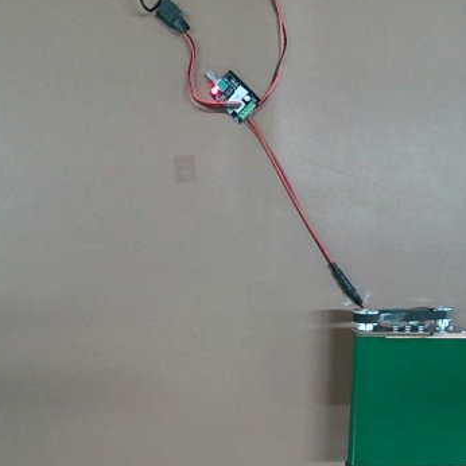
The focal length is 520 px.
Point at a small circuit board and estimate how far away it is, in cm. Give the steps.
Location: (226, 89)
Endpoints: (210, 71), (251, 112)
Size in the image = √((251 − 210)² + (112 − 71)²) = 58 px
Physical size ≈ 6.4 cm
Depth = focal length × physical size ÷ size in the image = 520 × 6.4 ÷ 58 = 57.4 cm
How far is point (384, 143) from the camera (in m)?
0.603
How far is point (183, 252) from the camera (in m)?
0.602
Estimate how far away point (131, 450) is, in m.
0.625
